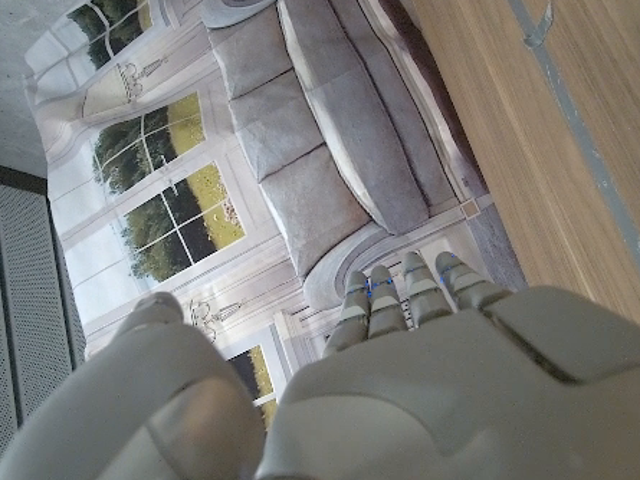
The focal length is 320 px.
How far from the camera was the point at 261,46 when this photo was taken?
72.3 centimetres

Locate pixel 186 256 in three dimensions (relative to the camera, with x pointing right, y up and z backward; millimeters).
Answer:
(-276, -32, -675)

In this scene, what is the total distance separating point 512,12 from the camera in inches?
11.97

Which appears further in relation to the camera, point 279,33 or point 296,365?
point 279,33

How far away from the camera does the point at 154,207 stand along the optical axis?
0.685 meters

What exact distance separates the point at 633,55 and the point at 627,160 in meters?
0.068

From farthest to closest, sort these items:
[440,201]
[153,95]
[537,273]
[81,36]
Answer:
[81,36], [153,95], [440,201], [537,273]

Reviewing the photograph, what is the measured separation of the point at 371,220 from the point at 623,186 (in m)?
0.372

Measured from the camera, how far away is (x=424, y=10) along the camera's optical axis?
0.553 m

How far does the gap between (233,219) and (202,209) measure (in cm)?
7.1

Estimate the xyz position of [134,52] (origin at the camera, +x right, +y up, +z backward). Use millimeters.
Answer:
(-448, 418, -808)

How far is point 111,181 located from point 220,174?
26.4 centimetres

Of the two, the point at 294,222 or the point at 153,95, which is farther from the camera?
the point at 153,95

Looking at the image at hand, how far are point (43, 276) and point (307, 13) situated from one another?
1367 mm

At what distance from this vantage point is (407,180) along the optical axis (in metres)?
0.580

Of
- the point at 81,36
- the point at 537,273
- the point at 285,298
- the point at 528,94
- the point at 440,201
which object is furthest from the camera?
the point at 81,36

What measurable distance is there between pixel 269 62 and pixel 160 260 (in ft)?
1.493

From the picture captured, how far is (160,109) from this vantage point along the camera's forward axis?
0.743 metres

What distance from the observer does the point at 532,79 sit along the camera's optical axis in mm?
308

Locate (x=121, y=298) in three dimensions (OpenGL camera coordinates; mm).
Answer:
(-422, -115, -698)

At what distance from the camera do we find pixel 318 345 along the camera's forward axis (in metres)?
0.568

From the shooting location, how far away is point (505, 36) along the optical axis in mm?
332

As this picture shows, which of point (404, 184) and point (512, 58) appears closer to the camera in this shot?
point (512, 58)
